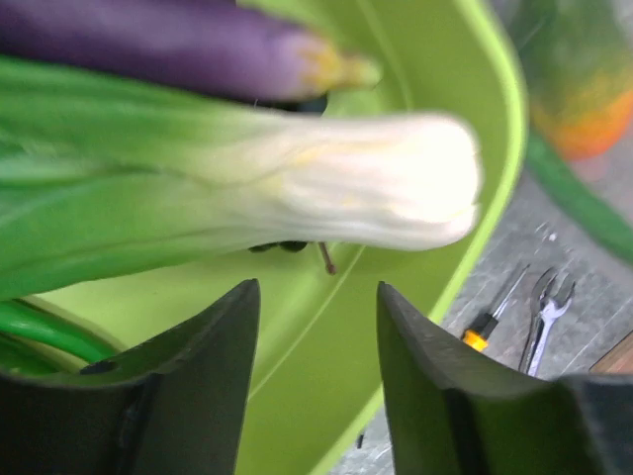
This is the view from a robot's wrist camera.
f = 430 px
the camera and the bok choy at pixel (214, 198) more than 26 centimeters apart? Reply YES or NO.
NO
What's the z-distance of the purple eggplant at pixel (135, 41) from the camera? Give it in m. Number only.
0.143
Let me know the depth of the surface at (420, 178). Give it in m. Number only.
0.164
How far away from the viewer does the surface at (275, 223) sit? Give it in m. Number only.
0.160
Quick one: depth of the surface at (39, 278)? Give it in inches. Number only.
5.3
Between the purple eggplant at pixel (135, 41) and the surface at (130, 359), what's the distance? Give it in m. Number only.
0.110
